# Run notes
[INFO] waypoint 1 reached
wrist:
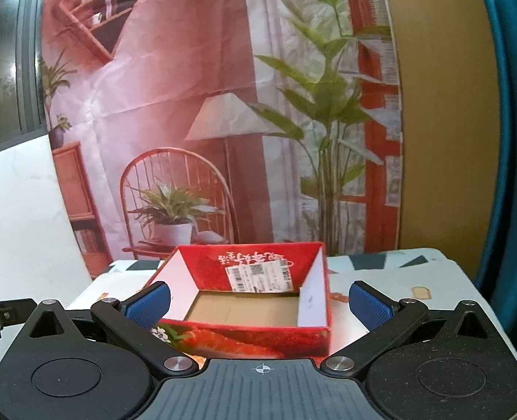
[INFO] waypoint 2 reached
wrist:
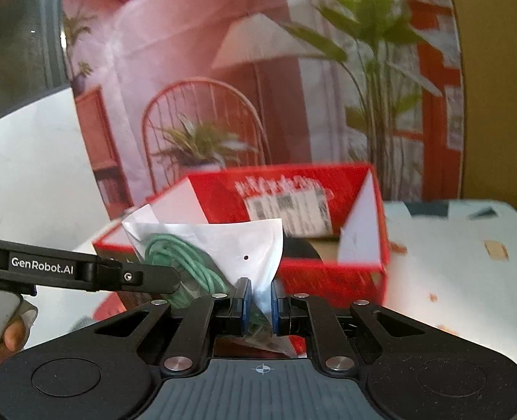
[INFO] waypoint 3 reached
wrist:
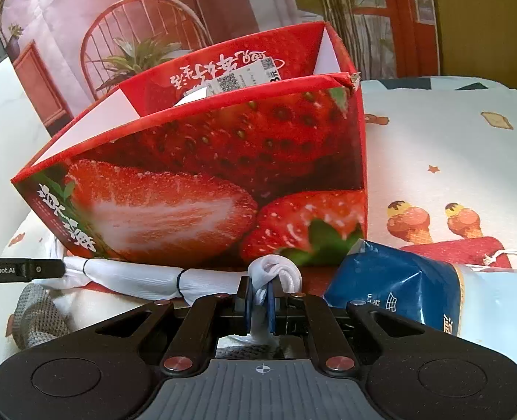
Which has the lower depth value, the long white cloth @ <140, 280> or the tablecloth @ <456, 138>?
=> The long white cloth
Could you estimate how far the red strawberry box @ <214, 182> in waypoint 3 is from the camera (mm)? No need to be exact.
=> Around 145 millimeters
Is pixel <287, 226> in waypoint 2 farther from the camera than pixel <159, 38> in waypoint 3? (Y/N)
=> N
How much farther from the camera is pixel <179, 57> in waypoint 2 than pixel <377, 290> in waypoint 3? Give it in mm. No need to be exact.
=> 535 millimeters
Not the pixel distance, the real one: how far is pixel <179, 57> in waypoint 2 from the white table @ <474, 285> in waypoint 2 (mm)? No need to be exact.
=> Around 812 millimeters
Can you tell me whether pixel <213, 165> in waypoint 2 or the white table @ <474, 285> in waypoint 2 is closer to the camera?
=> The white table @ <474, 285> in waypoint 2
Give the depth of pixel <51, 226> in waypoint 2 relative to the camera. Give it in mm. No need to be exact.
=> Around 1015 millimeters
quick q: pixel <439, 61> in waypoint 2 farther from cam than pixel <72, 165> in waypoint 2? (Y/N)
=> N
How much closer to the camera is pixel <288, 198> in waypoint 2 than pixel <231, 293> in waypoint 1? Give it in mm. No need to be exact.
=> 170 millimeters
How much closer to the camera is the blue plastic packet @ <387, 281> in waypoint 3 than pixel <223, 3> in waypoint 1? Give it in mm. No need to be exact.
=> 493 millimeters
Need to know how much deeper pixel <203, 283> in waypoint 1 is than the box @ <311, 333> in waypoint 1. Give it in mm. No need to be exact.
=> Around 277 millimeters
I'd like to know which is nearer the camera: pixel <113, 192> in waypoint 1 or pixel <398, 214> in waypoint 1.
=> Pixel <398, 214> in waypoint 1
